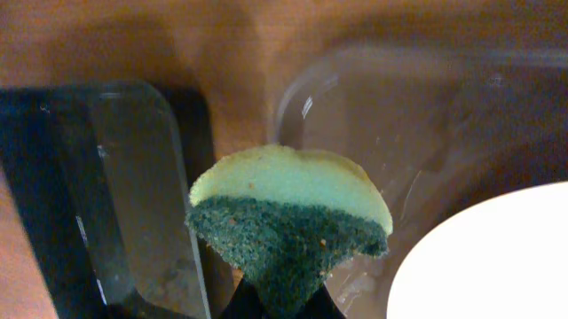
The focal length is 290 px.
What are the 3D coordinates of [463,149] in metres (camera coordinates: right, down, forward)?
(0.091, -0.005, 0.144)

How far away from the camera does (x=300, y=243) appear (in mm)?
71

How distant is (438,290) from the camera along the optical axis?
0.170 meters

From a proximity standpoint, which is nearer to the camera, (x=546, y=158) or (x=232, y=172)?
(x=232, y=172)

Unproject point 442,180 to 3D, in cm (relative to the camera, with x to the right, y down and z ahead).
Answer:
(8.4, 1.1, 15.3)

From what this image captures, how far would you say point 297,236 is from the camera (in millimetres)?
72

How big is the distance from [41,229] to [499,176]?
13.74 inches

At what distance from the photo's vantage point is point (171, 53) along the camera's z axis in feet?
0.625

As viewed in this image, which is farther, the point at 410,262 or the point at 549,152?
the point at 410,262

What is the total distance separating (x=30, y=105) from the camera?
0.237 metres

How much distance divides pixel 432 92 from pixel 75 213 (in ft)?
1.059

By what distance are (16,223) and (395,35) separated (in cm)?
44.8

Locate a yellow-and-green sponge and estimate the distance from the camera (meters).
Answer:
(288, 213), 0.073 meters

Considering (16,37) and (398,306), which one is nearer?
(398,306)

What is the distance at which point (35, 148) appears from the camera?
0.246 meters

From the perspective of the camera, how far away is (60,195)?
0.268m

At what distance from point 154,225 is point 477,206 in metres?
0.236

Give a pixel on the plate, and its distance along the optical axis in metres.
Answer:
(488,260), 0.153 metres

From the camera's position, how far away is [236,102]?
0.605 ft
